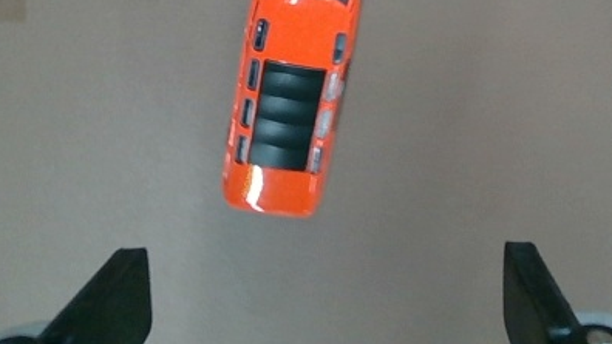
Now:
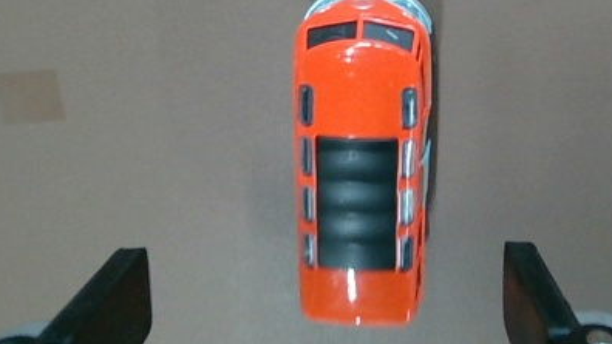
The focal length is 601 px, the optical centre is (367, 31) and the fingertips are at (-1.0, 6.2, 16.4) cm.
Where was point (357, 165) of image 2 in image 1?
[290, 86]
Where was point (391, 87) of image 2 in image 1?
[328, 30]
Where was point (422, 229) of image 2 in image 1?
[332, 141]
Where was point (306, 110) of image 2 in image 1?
[260, 38]
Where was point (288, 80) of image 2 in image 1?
[241, 15]
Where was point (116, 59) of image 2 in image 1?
out of view
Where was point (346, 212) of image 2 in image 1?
[276, 121]
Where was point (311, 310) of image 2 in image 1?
[232, 198]
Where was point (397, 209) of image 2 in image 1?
[316, 124]
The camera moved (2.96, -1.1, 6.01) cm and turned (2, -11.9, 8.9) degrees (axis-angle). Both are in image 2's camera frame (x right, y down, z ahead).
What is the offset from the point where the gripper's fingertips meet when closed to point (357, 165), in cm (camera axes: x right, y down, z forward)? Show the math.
In image 1: (290, 86)
Lens distortion: small
Without the rotation = (290, 86) rotated by (-2, 11.9, -8.9) degrees = (426, 109)
Disparity in x = 426 - 357 = 69 px
Pixels from centre = 426 - 367 = 59 px
Depth = (focal length * move right - pixels from centre * move ahead) / disparity = (601 * 2.96 - 59 * 6.01) / 69 = (1778.96 - 354.59) / 69 = 1424.37 / 69 = 20.6 cm
Right of the camera = (x - centre x) * depth / focal length = (357 - 367) * 20.6 / 601 = -0.3 cm
Down from the camera = (y - centre y) * depth / focal length = (165 - 31) * 20.6 / 601 = 4.6 cm
Offset = (right, down, depth) - fingertips = (-0.3, 4.6, 20.6) - (-1.0, 6.2, 16.4) = (0.7, -1.6, 4.2) cm
Would the fingertips close on that exact spot? no
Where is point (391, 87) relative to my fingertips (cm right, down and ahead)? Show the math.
In image 1: (328, 30)
Lens distortion: small
Without the rotation = (328, 30) rotated by (-2, 11.9, -8.9) degrees = (455, 47)
Disparity in x = 455 - 391 = 64 px
Pixels from centre = 455 - 367 = 88 px
Depth = (focal length * move right - pixels from centre * move ahead) / disparity = (601 * 2.96 - 88 * 6.01) / 64 = (1778.96 - 528.88) / 64 = 1250.08 / 64 = 19.5 cm
Right of the camera = (x - centre x) * depth / focal length = (391 - 367) * 19.5 / 601 = 0.8 cm
Down from the camera = (y - centre y) * depth / focal length = (87 - 31) * 19.5 / 601 = 1.8 cm
Offset = (right, down, depth) - fingertips = (0.8, 1.8, 19.5) - (-1.0, 6.2, 16.4) = (1.8, -4.4, 3.1) cm
Would the fingertips close on that exact spot? no
